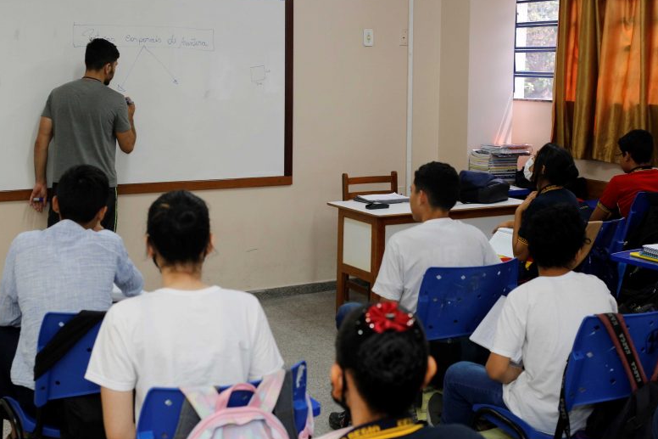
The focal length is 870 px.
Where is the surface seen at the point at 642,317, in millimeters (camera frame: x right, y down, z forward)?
(858, 267, 2429)

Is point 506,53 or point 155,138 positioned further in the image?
point 506,53

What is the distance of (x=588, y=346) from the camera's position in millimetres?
2360

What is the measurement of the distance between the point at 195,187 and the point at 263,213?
21.3 inches

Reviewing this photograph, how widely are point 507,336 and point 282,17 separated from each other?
3.65 metres

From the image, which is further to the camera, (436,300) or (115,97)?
(115,97)

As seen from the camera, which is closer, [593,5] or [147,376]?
[147,376]

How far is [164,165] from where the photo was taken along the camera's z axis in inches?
209

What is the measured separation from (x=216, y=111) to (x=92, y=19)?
96 centimetres

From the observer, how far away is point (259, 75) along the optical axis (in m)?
5.58

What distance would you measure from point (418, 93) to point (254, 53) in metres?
1.38

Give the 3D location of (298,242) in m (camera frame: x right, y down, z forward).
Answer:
(-0.21, 0.16, 5.94)

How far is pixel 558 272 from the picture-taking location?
2567mm

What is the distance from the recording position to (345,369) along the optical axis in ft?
4.87

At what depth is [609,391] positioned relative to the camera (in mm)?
2441

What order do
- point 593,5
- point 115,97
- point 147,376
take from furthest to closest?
point 593,5, point 115,97, point 147,376

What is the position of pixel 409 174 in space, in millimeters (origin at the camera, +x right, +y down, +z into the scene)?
(584, -329, 6370)

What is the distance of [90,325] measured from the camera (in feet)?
7.66

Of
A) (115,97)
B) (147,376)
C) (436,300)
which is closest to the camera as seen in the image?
(147,376)

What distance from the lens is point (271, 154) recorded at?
18.8ft

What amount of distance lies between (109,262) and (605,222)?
2661 mm

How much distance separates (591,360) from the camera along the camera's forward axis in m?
2.38

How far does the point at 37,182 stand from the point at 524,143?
3494mm
